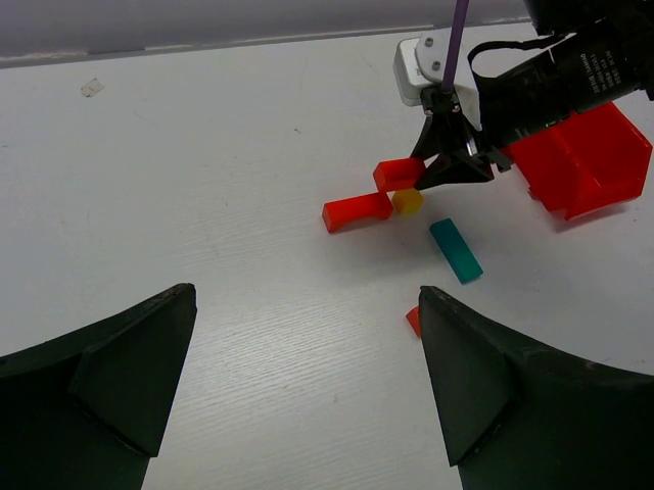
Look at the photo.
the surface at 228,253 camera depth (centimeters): 42.8
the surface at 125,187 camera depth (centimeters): 44.8
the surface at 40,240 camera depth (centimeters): 40.8
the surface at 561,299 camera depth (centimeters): 45.5
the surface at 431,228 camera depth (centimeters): 46.8
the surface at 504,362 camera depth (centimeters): 7.9
